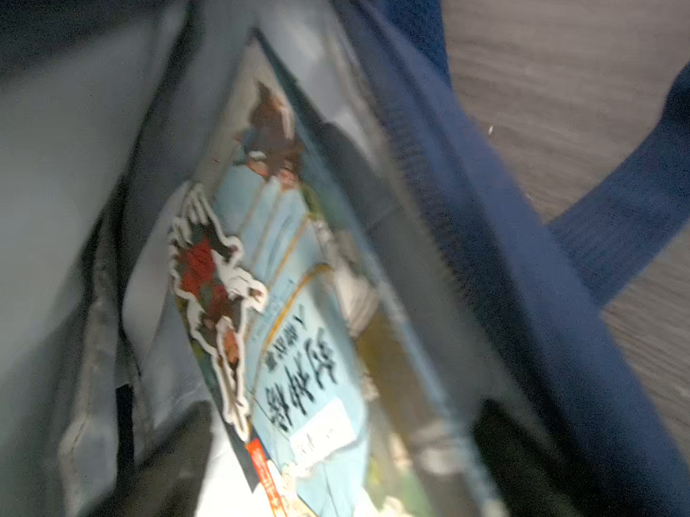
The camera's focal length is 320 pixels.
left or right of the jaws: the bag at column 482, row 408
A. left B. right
B. right
